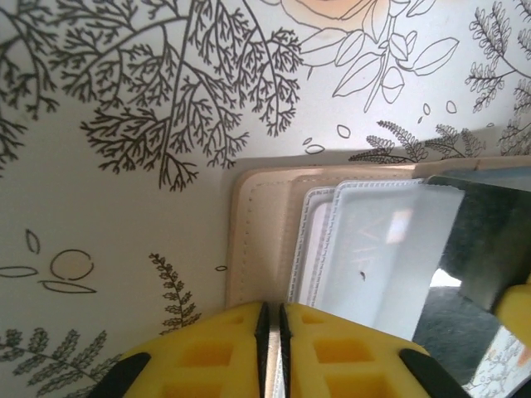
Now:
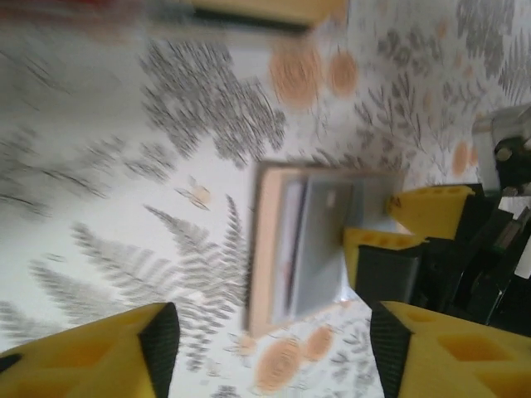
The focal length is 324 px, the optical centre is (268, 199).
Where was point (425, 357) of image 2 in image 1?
on the gripper
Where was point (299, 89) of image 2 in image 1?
out of view
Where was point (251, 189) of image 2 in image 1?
[215, 230]
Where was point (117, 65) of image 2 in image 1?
out of view
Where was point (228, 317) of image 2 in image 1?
out of view
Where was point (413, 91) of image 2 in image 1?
out of view
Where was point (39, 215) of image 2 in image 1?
out of view
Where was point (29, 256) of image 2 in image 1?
out of view
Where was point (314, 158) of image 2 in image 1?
[373, 142]
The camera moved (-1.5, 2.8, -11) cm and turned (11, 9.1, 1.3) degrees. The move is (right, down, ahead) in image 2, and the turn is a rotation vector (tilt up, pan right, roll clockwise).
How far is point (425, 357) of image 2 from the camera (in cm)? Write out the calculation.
In image 1: it moves with the camera, so can't triangulate
Depth ~ 6.2 cm
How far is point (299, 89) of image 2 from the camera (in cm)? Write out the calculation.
In image 1: out of view, so can't triangulate
Depth ~ 19.2 cm
